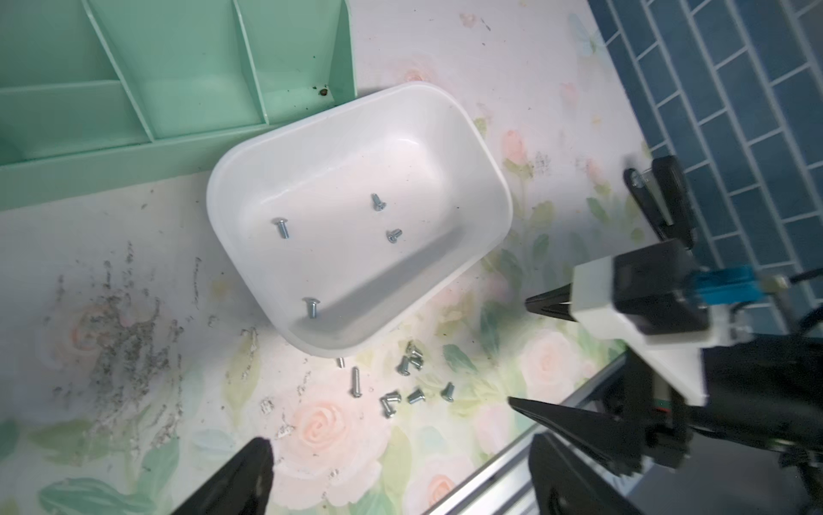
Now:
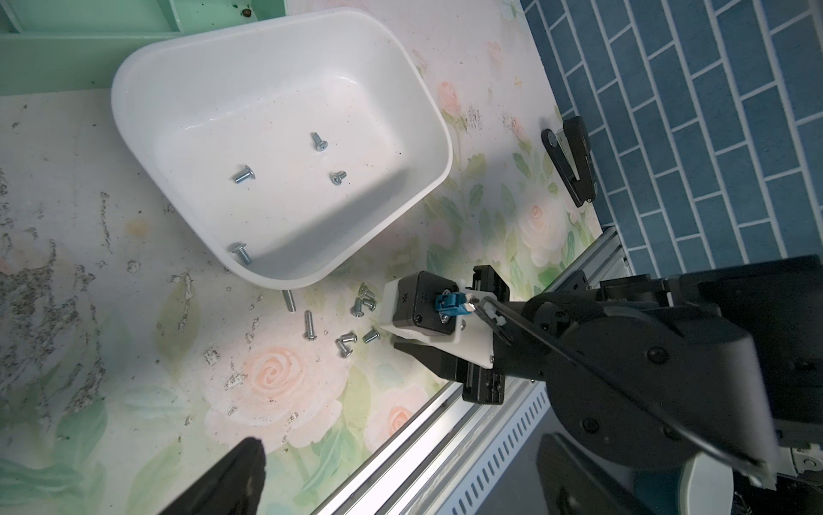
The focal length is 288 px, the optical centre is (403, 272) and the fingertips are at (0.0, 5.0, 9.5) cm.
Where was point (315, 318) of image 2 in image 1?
[362, 374]
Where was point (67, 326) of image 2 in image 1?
[160, 372]
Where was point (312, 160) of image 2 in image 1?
[370, 220]
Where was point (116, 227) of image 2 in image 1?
[204, 287]
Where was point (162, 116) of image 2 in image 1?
[246, 193]
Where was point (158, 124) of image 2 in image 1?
[242, 201]
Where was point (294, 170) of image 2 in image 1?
[352, 230]
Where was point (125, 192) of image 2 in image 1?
[212, 257]
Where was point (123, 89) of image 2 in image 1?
[215, 183]
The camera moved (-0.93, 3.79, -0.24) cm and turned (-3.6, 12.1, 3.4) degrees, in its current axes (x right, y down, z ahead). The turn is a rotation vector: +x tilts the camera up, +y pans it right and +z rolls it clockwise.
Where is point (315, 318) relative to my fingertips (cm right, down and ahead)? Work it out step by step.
Same point in image 1: (362, 374)
Lens distortion: small, but non-square pixels can throw off triangulation
Depth: about 26.4 cm
Right of the camera: about -8.0 cm
Down from the camera: about 3.9 cm
Offset = (right, down, depth) - fingertips = (-8.0, 3.9, 26.4) - (0.0, 5.0, 9.5) = (-8.0, -1.1, 16.9) cm
Is that point where the fingertips would close? no
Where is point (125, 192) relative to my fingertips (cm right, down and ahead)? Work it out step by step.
Same point in image 1: (212, 257)
Lens distortion: small, but non-square pixels can throw off triangulation
Depth: about 20.3 cm
Right of the camera: about -19.6 cm
Down from the camera: about -5.3 cm
Offset = (right, down, depth) - fingertips = (-19.6, -5.3, 20.3) - (0.0, 5.0, 9.5) = (-19.6, -10.3, 10.8) cm
Is that point where the fingertips would close? no
